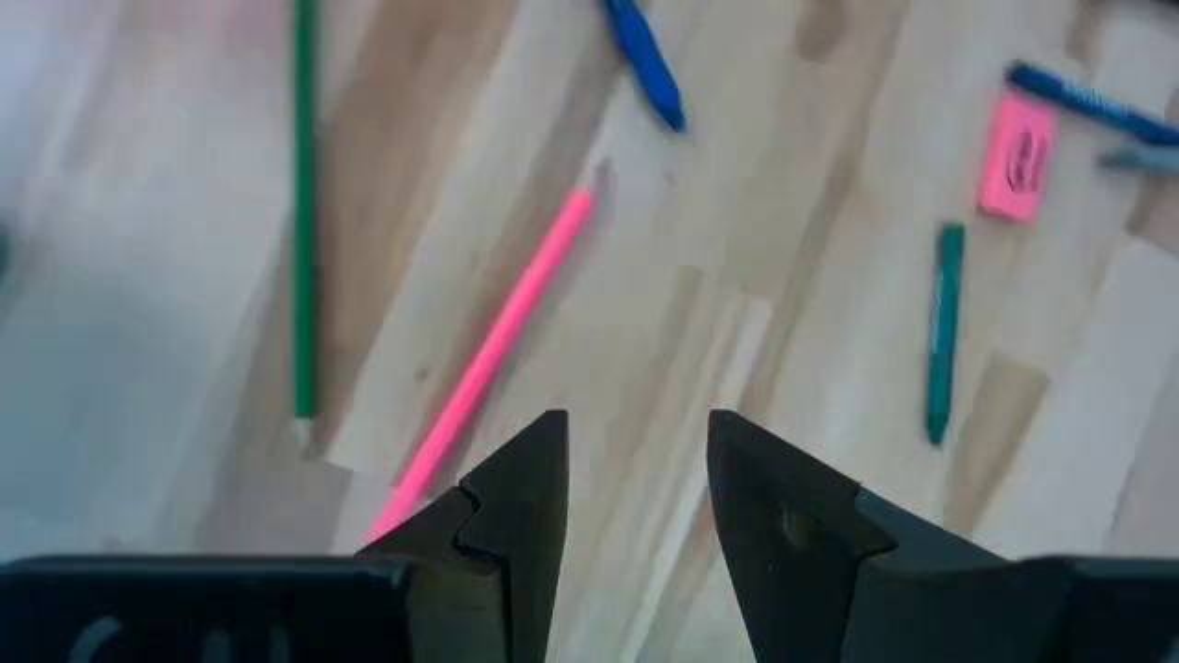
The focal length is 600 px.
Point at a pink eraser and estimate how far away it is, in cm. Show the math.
Pixel: (1017, 151)
Endpoints: (1003, 218), (1031, 97)
Apparent span = √((1031 - 1003)² + (218 - 97)²) = 124 px
Real span ≈ 5.2 cm
Depth = focal length × real span / apparent span = 600 × 5.2 / 124 = 25.2 cm
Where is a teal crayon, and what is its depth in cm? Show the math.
Pixel: (944, 330)
Endpoints: (935, 446), (952, 222)
Apparent span = √((952 - 935)² + (446 - 222)²) = 225 px
Real span ≈ 9.0 cm
Depth = focal length × real span / apparent span = 600 × 9.0 / 225 = 24.0 cm
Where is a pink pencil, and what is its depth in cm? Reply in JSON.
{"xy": [492, 354], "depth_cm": 21.2}
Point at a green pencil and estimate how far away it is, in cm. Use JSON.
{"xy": [303, 203], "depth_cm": 20.3}
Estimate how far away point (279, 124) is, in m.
0.20
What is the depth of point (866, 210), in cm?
23.6
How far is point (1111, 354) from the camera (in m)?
0.25
